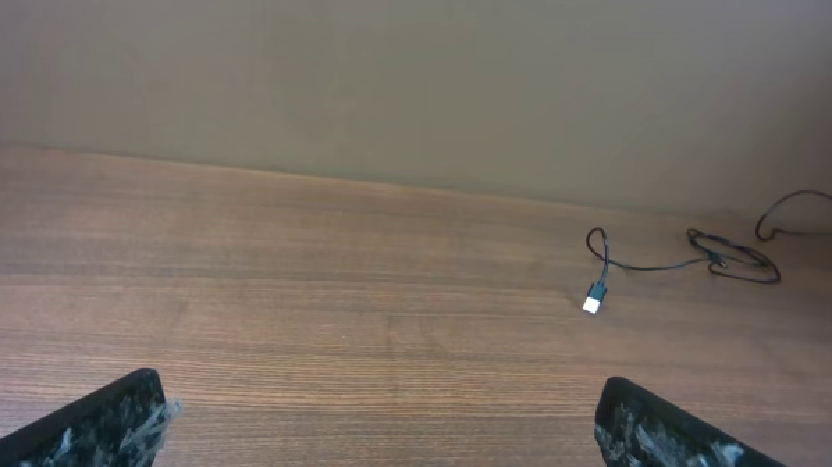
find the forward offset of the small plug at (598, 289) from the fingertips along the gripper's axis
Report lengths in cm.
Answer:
31.3
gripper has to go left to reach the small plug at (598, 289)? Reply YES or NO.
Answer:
NO
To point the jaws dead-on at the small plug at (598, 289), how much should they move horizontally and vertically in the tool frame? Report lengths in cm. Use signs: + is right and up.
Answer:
[21.2, -17.5]
